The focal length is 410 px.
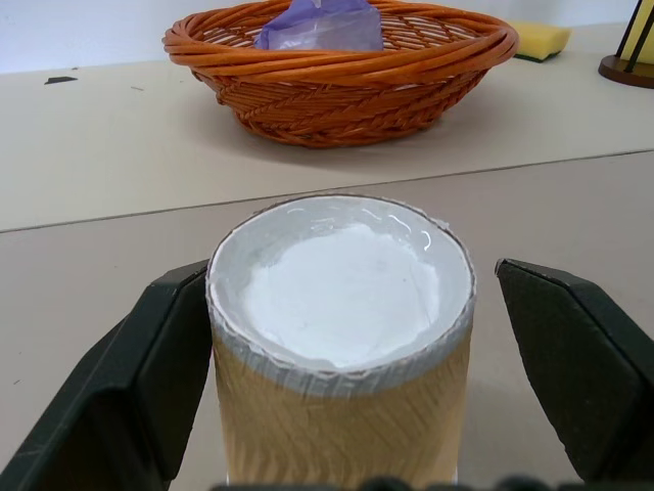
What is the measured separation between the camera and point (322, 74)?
0.24 m

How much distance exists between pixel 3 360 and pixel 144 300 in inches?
5.24

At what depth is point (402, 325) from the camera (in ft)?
0.23

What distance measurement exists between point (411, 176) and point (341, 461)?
219mm

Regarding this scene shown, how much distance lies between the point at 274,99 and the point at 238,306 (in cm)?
23.3

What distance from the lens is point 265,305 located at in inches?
3.06

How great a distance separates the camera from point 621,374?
0.06 meters

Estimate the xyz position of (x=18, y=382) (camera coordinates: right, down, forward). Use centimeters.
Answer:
(-11.7, 5.1, 15.1)

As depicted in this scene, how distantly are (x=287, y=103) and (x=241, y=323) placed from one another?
0.760 ft

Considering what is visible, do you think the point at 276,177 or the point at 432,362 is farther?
the point at 276,177

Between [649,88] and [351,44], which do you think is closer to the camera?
[351,44]

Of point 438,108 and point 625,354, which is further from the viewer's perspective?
point 438,108

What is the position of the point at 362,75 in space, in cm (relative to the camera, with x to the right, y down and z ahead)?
(2.1, -10.2, 23.8)

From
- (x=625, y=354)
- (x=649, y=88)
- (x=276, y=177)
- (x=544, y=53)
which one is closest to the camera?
(x=625, y=354)

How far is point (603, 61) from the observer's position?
0.45 meters

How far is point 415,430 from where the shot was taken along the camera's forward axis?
73 millimetres

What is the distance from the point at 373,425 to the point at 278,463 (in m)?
0.02

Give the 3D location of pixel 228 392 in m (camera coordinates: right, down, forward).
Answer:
(-0.019, 0.028, 0.077)

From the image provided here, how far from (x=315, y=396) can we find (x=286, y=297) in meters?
0.02

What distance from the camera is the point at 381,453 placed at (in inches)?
2.82

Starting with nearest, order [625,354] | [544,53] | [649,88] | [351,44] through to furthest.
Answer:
[625,354] < [351,44] < [649,88] < [544,53]

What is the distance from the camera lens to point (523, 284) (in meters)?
0.09

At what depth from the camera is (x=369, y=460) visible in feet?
0.23
